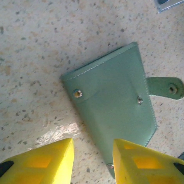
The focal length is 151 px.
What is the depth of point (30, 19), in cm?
10.0
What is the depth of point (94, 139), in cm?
13.2
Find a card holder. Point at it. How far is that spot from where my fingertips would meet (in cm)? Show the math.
Where the fingertips would meet: pixel (93, 146), depth ~ 9.3 cm
Card holder: pixel (114, 98), depth ~ 13.0 cm
Forward = object depth - fingertip depth = 13.0 - 9.3 = 3.7 cm
Right of the fingertips ~ 1.9 cm
Down from the fingertips ~ -2.8 cm
Straight-line distance = sqrt(forward**2 + right**2 + down**2) = sqrt(3.7**2 + 1.9**2 + (-2.8)**2) = 5.0 cm
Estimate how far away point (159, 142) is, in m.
0.20
